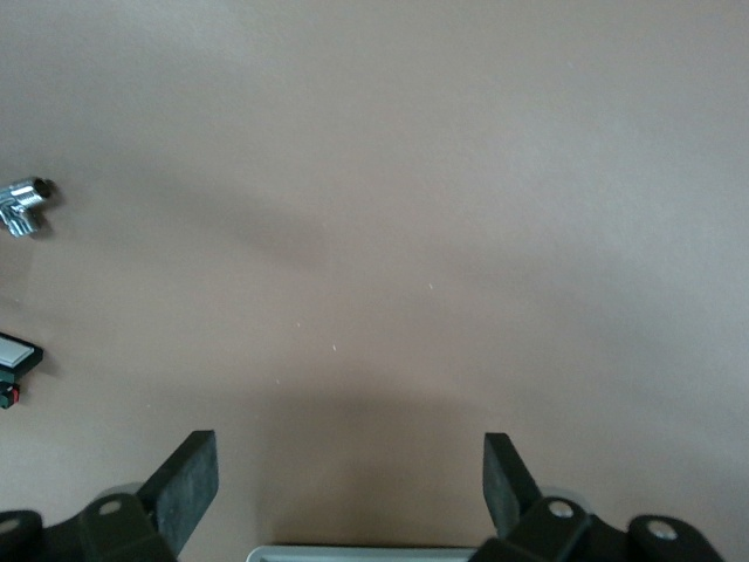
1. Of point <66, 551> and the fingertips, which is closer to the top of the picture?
the fingertips
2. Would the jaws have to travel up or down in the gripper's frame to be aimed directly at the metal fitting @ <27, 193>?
up
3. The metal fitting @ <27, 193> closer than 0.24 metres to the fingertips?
nope
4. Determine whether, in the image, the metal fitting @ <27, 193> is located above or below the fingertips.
above
